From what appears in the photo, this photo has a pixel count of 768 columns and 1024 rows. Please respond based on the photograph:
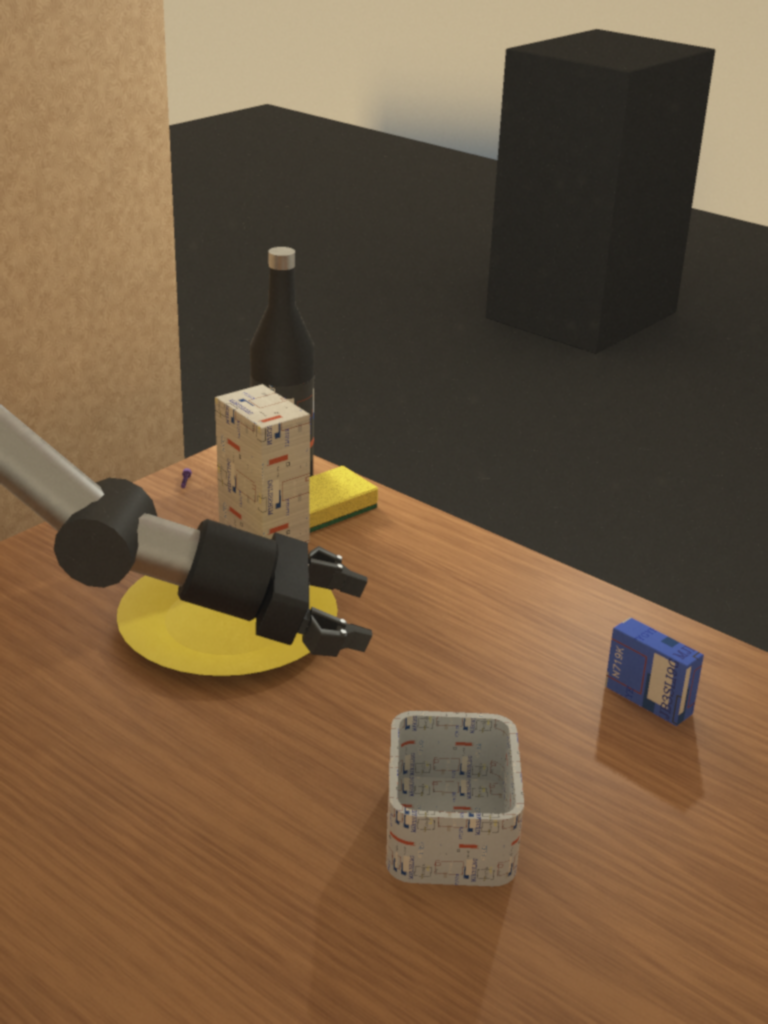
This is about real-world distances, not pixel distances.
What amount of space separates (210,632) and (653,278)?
350.4 cm

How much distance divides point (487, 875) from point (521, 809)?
0.216 ft

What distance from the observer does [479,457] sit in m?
3.773

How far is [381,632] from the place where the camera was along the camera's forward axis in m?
1.399

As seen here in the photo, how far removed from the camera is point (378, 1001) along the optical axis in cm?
98.8

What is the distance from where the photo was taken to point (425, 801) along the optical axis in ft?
3.847

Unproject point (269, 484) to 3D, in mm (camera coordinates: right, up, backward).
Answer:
(-126, 30, -1474)

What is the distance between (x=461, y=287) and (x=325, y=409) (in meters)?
1.178

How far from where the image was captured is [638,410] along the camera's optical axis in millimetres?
4080

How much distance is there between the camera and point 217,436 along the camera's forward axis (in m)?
1.520

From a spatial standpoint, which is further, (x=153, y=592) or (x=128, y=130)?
(x=128, y=130)

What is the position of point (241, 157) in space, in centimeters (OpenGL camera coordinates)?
(-68.2, 169.6, -641.0)

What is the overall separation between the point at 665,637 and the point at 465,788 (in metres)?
0.252

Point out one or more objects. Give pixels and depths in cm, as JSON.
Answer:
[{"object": "bin", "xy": [454, 781], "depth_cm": 119.7}]

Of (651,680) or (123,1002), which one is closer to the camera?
(123,1002)

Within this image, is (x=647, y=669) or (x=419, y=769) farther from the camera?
(x=647, y=669)

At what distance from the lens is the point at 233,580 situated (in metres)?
1.062

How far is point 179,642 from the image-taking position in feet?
4.478
